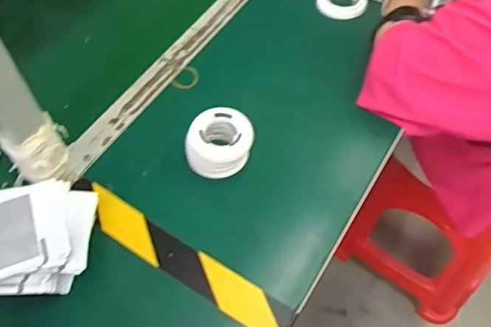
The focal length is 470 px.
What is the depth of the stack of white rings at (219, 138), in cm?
56.8
